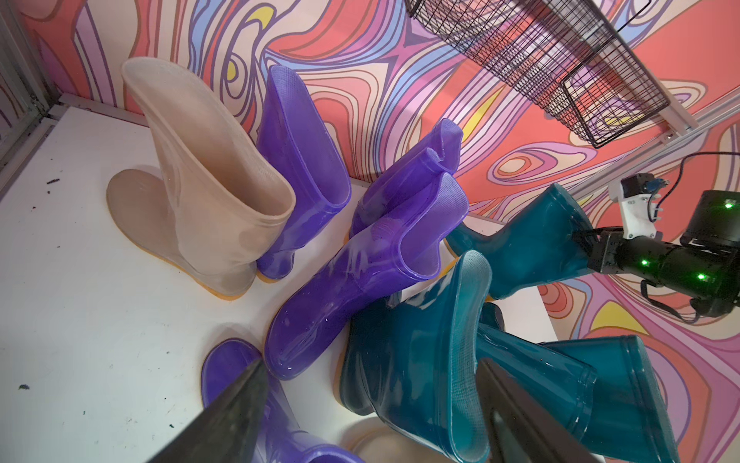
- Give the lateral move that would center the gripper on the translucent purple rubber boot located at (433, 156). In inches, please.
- 3.2 in to the right
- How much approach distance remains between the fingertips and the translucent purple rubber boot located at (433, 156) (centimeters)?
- around 27.7 cm
